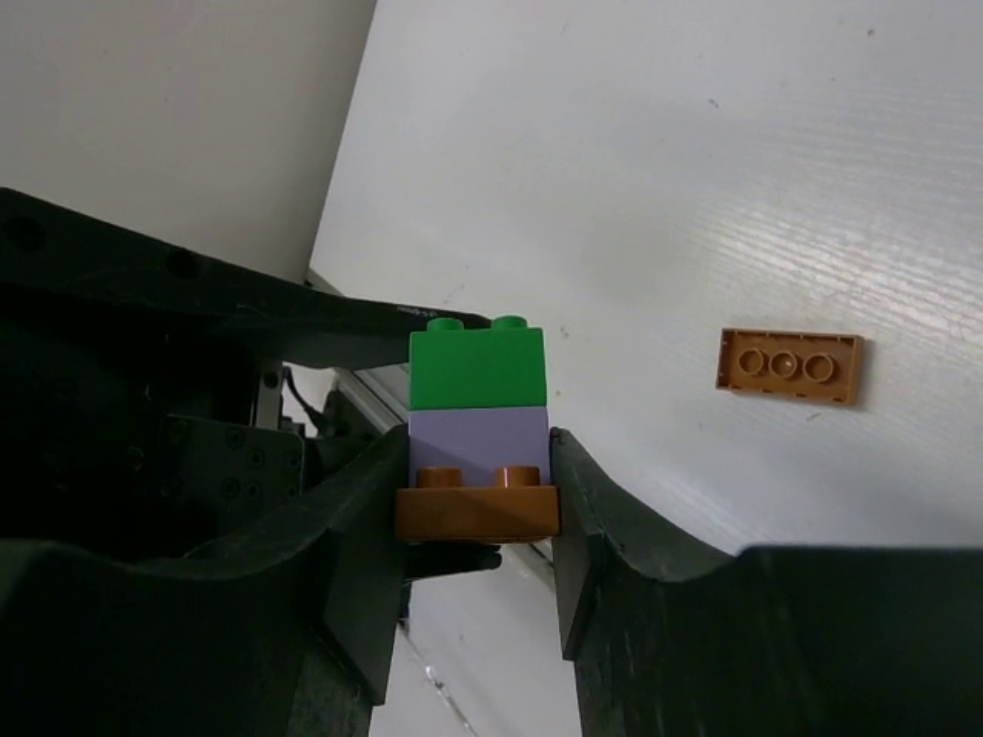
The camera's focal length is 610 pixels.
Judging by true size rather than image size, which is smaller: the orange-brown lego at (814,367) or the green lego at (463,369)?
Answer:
The green lego
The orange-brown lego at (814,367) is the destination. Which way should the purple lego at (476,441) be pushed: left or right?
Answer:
Right
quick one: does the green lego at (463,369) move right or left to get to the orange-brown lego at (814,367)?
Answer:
Right
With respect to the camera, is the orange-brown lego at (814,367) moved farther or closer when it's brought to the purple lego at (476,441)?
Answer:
Closer
